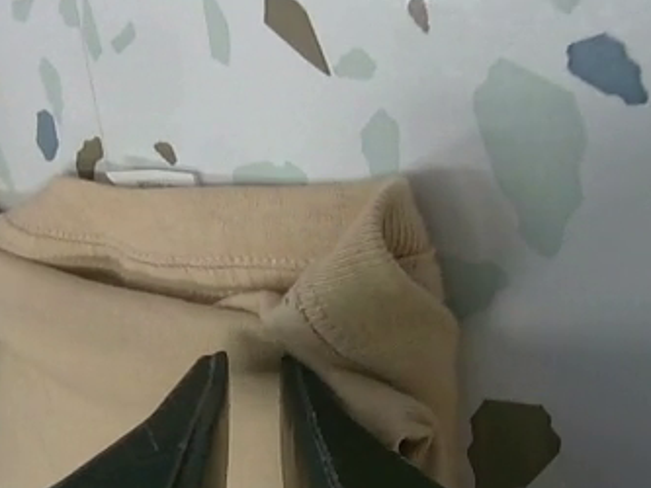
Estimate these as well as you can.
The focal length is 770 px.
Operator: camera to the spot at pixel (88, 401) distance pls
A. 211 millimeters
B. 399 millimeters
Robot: A
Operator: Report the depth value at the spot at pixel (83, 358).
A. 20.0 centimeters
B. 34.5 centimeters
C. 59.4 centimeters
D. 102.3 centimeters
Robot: A
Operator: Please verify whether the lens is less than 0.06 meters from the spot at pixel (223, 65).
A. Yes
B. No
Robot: B
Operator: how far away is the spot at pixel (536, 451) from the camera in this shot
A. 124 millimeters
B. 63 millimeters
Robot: A
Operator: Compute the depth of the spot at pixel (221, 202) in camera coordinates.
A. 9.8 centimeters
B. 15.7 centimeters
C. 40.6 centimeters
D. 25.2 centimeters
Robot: B
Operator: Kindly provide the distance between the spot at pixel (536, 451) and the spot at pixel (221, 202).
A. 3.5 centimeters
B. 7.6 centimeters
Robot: B
